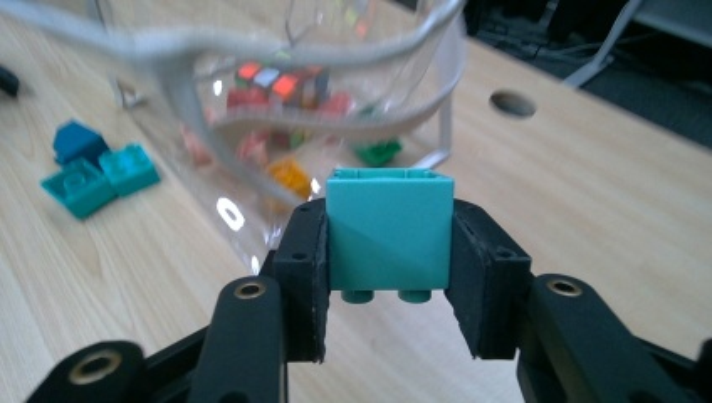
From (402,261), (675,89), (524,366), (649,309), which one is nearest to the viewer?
(524,366)

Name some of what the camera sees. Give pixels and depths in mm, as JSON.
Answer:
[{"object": "teal toy brick", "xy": [387, 235], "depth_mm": 88}]

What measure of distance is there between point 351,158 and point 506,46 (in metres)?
1.79

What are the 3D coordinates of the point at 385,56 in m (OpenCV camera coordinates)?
(0.010, -0.048, 0.119)

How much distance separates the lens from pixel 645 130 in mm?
380

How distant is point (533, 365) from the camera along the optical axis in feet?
0.22

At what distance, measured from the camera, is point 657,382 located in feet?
0.15

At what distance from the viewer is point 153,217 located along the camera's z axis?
0.888ft

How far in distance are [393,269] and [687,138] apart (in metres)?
1.87

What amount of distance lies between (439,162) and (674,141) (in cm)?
25.8

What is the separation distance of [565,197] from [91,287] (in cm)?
36.3

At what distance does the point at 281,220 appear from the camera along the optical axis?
10.90 inches

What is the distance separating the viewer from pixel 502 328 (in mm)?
71

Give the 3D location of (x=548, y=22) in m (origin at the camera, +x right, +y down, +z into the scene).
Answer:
(1.025, -0.952, 1.927)

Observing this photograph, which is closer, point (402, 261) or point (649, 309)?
point (402, 261)

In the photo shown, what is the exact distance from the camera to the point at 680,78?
1.67 m

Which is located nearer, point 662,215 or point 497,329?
point 497,329

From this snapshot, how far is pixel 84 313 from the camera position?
0.22 metres
